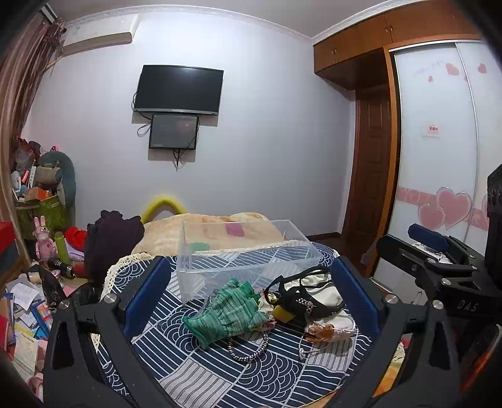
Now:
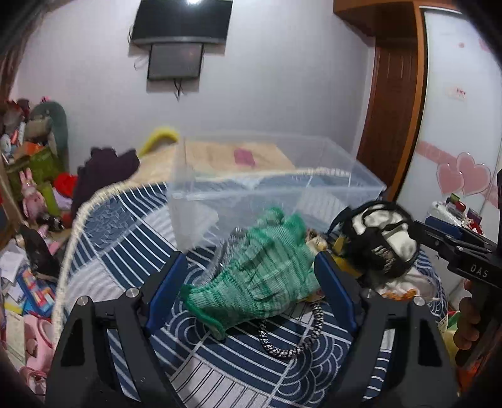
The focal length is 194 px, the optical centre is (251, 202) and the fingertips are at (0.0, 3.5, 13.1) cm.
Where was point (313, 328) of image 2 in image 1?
[261, 346]
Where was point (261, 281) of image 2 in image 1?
[225, 315]
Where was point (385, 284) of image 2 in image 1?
[313, 321]
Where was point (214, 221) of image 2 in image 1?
[203, 284]
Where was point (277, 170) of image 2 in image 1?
[254, 244]
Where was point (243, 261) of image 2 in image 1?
[215, 304]
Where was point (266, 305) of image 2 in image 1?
[229, 328]
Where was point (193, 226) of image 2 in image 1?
[191, 287]
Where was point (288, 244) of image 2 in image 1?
[240, 297]
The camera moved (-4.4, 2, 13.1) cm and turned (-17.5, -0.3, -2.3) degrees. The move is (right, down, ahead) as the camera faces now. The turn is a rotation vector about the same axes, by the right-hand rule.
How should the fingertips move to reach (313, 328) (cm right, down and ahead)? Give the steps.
Same point in image 1: (261, 346)
Lens distortion: too large to triangulate
Depth ≈ 13.9 cm
Right of the camera ≈ 5.5 cm
Down from the camera ≈ 11.2 cm
Offset = (right, down, depth) − fingertips = (5.5, 11.2, 13.9) − (0.0, 3.5, 13.1) = (5.5, 7.7, 0.8) cm
Is that point where the fingertips would close? no
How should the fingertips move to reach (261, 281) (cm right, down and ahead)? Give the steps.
Same point in image 1: (225, 315)
Lens distortion: too large to triangulate
Depth ≈ 12.4 cm
Right of the camera ≈ 0.7 cm
Down from the camera ≈ 5.4 cm
Offset = (right, down, depth) − fingertips = (0.7, 5.4, 12.4) − (0.0, 3.5, 13.1) = (0.7, 1.9, -0.7) cm
Is that point where the fingertips would close? maybe
